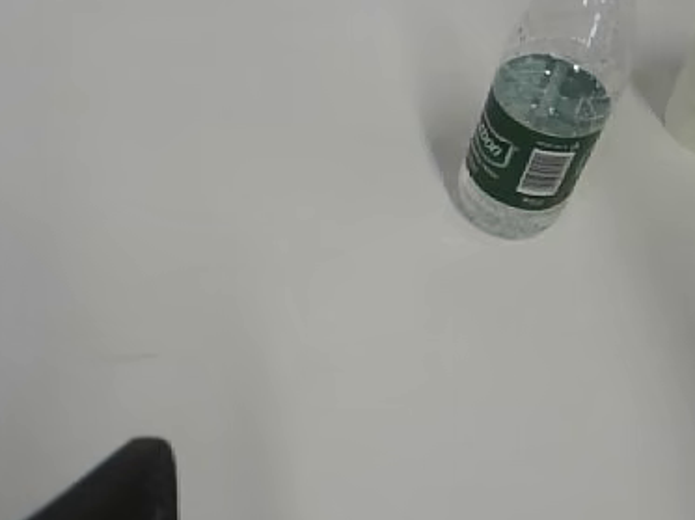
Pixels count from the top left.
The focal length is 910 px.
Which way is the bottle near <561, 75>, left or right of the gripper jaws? right
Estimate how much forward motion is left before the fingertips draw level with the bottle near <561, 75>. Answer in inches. 12.3 in
